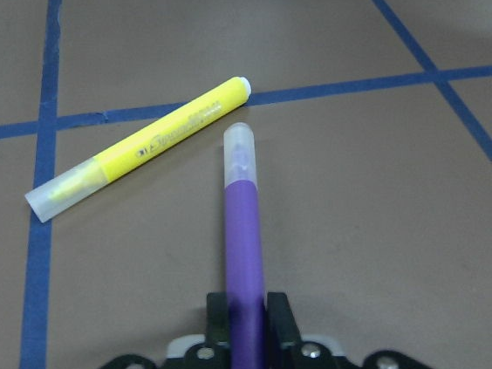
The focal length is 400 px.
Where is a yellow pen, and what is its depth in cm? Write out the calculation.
Position in the image: (76, 184)
Endpoints: (33, 208), (249, 85)
Apparent size = √((249 − 33)² + (208 − 85)²) = 249 px
True size ≈ 12.9 cm
Distance = focal length × true size / apparent size = 400 × 12.9 / 249 = 20.7 cm
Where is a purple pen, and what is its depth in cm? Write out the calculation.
Position in the image: (244, 263)
Endpoints: (226, 252), (261, 251)
Apparent size = √((261 − 226)² + (252 − 251)²) = 35 px
True size ≈ 1.4 cm
Distance = focal length × true size / apparent size = 400 × 1.4 / 35 = 16.0 cm
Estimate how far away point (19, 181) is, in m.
0.202
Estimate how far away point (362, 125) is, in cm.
22.8
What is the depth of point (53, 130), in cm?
22.2
